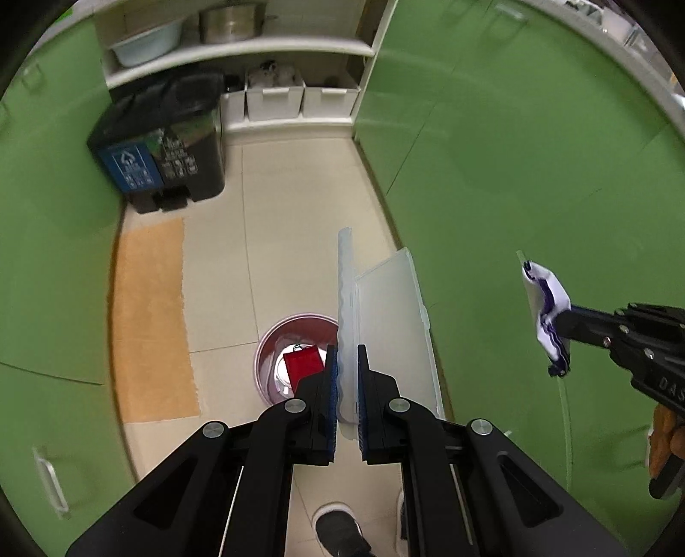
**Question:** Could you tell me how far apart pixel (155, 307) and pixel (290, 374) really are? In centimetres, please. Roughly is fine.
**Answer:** 44

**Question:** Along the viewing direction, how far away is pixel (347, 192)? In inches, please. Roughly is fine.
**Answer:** 35

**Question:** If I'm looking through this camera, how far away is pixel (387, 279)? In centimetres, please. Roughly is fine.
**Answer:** 18

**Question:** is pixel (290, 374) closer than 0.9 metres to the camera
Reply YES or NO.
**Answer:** YES.

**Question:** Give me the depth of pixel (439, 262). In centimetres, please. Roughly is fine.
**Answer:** 62

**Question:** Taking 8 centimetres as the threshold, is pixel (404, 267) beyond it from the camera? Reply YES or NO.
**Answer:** YES.

